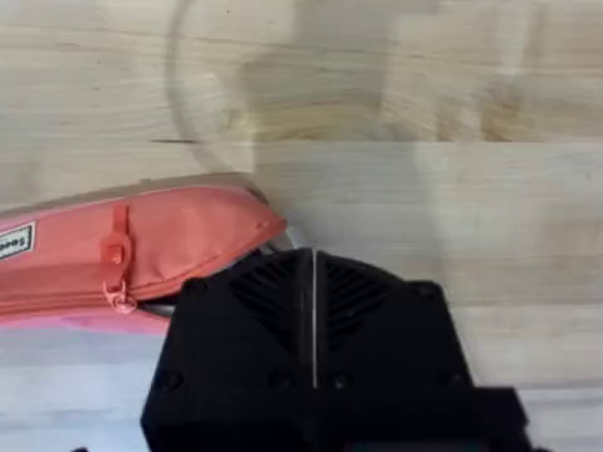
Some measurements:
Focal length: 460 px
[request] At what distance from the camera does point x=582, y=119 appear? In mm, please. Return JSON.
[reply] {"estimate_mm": 321}
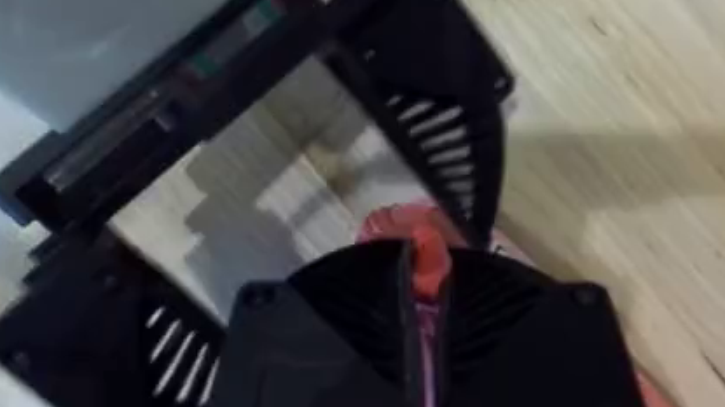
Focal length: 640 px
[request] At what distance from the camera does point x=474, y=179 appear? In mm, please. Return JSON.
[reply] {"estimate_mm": 228}
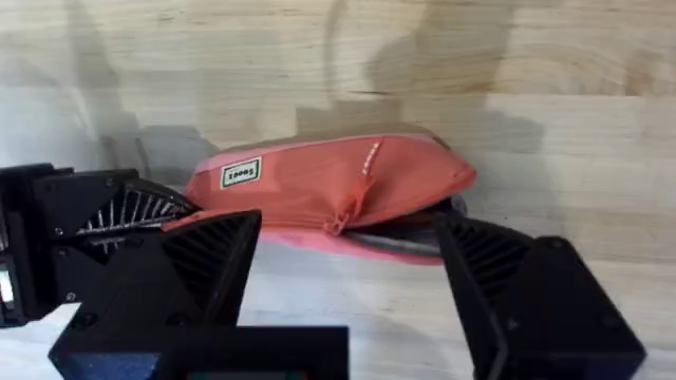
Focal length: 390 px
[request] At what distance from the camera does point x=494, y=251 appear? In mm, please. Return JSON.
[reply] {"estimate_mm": 145}
